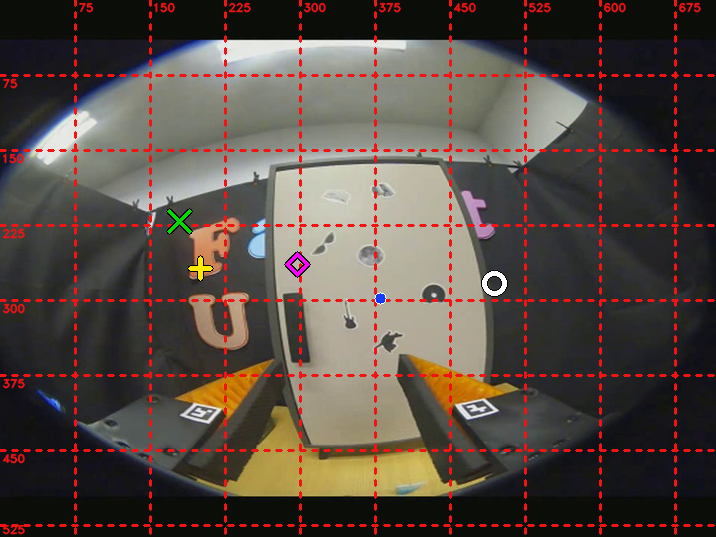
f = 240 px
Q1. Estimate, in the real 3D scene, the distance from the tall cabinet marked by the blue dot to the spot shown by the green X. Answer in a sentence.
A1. The tall cabinet marked by the blue dot and the spot shown by the green X sit about 1147 mm from each other.

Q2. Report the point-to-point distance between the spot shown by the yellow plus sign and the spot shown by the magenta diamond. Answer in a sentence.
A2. The spot shown by the yellow plus sign and the spot shown by the magenta diamond sit about 712 mm from each other.

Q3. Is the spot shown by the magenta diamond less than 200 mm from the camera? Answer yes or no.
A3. no

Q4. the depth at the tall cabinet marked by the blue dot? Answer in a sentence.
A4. The image puts the tall cabinet marked by the blue dot at a depth of 418 mm.

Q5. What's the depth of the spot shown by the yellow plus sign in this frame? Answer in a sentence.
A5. In camera coordinates, the spot shown by the yellow plus sign has a depth of 876 mm.

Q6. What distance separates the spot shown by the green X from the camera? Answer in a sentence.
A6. The spot shown by the green X appears at a camera distance of 981 mm.

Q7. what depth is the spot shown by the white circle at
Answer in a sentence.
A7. From the lens, the spot shown by the white circle is about 891 mm away.

